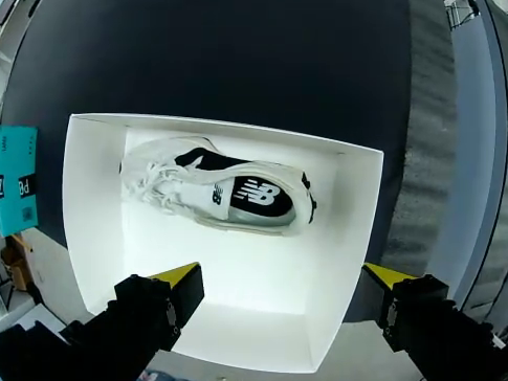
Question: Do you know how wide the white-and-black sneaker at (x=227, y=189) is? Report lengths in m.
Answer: Approximately 0.087 m

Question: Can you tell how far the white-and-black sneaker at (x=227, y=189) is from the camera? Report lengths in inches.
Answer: Approximately 9.7 in

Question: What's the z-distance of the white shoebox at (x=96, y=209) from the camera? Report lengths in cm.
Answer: Approximately 25.9 cm

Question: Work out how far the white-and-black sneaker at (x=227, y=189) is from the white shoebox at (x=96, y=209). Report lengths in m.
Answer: Approximately 0.237 m

